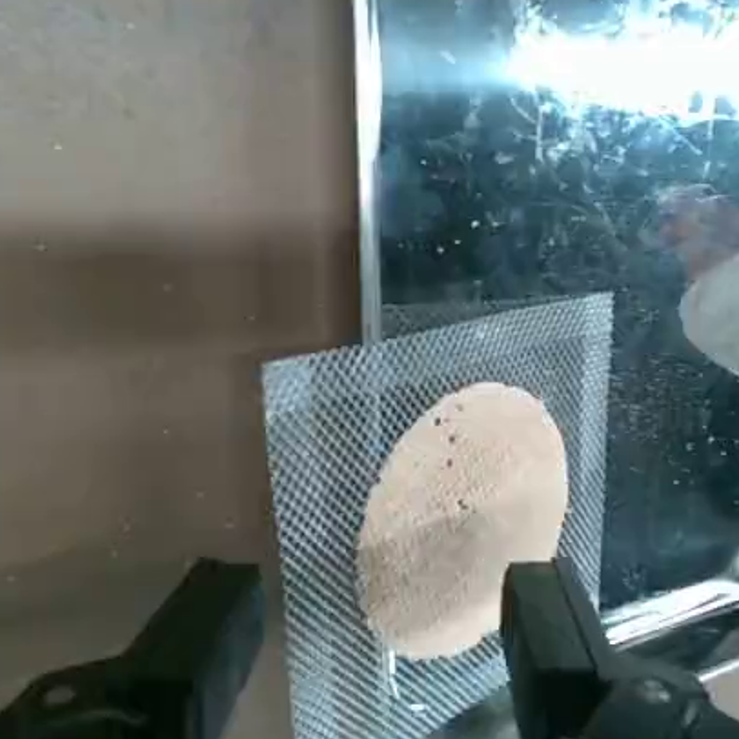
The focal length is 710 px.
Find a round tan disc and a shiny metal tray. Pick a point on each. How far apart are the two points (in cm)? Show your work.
Round tan disc: pixel (463, 519), depth ~ 20.1 cm
Shiny metal tray: pixel (370, 190), depth ~ 18.1 cm
Offset in the image plane ~ 9.3 cm
Depth offset = 20.1 - 18.1 = 2.0 cm
Straight-line distance = sqrt(offset in the image plane**2 + depth offset**2) = sqrt(9.3**2 + 2.0**2) = 9.5 cm
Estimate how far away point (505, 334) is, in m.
0.204
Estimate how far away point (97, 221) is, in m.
0.160
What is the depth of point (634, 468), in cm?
24.9
